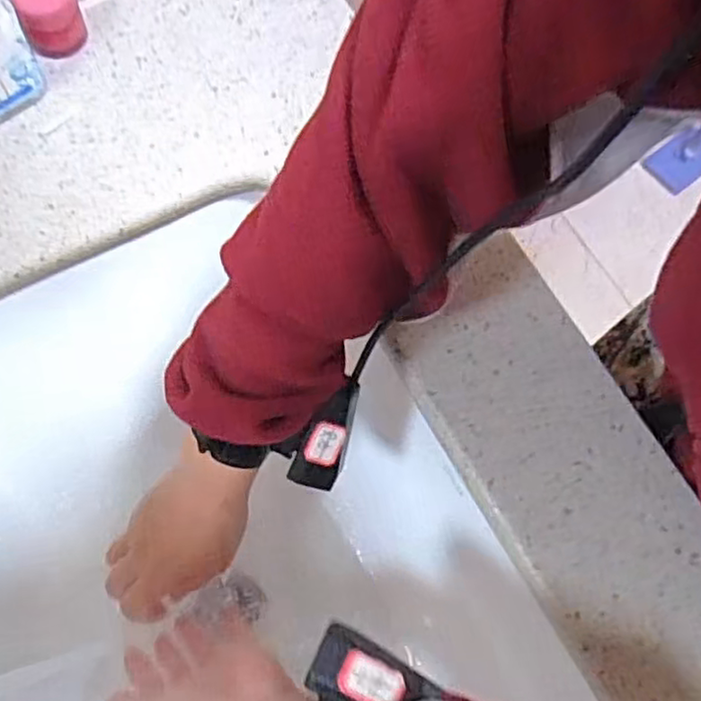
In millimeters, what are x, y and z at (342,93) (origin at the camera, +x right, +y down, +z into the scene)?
(-4, -104, 290)

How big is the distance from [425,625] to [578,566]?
0.469ft

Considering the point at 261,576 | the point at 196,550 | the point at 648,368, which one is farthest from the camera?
the point at 648,368

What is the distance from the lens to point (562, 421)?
46.9 centimetres

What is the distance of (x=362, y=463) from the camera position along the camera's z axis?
1.783ft

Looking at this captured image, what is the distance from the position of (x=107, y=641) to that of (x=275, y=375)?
309mm

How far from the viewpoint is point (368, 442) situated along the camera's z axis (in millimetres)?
538

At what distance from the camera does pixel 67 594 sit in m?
0.518

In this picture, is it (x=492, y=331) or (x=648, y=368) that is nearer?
(x=492, y=331)

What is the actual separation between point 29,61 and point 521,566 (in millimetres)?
500

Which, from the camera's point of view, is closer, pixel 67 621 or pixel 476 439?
pixel 476 439

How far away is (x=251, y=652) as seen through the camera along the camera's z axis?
0.388 metres

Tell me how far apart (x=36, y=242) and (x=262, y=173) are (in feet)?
0.578

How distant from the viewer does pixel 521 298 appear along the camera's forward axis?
50.3cm

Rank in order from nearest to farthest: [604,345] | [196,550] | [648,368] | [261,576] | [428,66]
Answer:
1. [428,66]
2. [196,550]
3. [261,576]
4. [648,368]
5. [604,345]

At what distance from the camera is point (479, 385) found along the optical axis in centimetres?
47.3

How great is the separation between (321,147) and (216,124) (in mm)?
274

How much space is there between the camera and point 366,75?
0.905 ft

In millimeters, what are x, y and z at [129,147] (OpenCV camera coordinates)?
(-172, -156, 528)

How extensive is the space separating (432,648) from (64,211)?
0.433 m

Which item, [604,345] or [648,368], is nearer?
[648,368]

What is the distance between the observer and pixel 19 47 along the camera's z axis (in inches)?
19.43

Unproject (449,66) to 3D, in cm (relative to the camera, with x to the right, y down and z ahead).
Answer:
(3.4, -9.9, 25.4)
